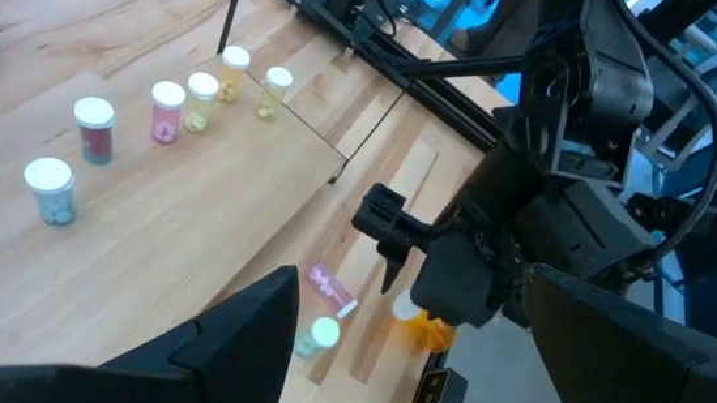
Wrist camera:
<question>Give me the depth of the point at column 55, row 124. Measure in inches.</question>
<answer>16.8</answer>
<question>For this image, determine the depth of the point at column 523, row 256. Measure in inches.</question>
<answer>11.4</answer>
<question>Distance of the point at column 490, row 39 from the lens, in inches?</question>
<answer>92.6</answer>
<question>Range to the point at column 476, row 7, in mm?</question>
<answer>2592</answer>
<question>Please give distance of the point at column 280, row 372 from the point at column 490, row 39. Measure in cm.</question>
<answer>256.5</answer>
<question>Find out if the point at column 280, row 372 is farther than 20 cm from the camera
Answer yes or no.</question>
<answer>No.</answer>
